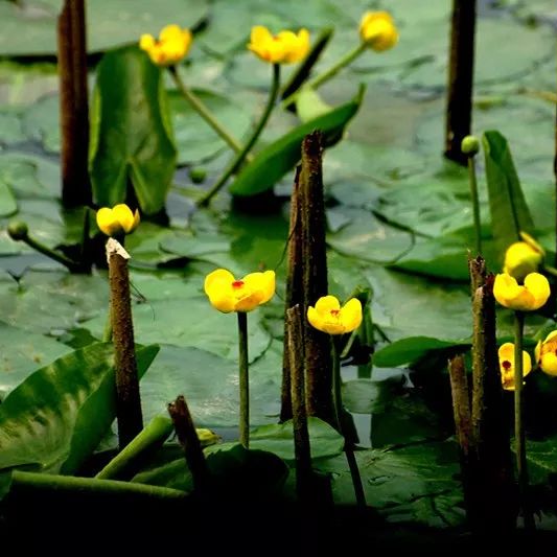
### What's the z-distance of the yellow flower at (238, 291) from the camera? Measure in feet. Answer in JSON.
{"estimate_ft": 5.1}

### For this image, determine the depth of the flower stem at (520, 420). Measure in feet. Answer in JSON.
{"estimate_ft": 5.1}

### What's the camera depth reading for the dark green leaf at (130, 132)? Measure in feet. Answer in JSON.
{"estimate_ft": 6.9}

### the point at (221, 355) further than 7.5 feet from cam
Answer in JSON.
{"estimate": false}

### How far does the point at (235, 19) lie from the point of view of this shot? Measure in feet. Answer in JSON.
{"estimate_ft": 8.9}

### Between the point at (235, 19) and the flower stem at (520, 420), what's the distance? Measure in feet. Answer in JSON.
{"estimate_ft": 4.2}

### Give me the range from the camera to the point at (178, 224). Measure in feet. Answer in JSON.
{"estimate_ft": 7.0}

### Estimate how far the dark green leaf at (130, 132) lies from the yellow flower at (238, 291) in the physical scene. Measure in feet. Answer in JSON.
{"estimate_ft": 1.9}

